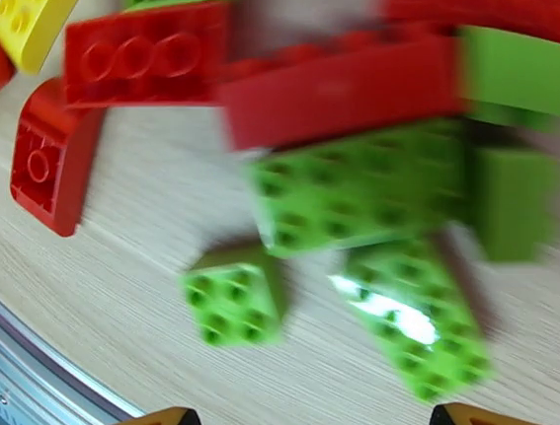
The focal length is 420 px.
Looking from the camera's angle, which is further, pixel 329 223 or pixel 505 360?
pixel 505 360

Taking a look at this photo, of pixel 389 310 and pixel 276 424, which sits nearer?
pixel 389 310

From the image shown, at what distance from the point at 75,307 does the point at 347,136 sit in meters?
0.166

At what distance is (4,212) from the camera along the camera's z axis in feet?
0.625

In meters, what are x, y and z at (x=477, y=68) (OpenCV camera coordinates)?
(0.047, -0.035, 0.087)

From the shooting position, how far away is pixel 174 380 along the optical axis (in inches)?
7.49

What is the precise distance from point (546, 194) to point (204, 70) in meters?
0.102

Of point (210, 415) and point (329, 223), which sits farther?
point (210, 415)

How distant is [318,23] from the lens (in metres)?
0.123

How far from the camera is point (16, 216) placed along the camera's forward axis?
0.188 m

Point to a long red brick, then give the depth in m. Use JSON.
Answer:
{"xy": [336, 101], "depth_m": 0.100}

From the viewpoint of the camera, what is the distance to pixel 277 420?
0.181 meters

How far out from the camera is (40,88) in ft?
0.460

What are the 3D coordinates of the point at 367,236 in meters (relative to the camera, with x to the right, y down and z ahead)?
(0.025, 0.007, 0.120)

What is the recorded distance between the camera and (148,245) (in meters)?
0.167

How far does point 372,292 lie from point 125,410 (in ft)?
0.588

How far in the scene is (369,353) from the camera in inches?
6.12

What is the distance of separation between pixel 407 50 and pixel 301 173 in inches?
1.79
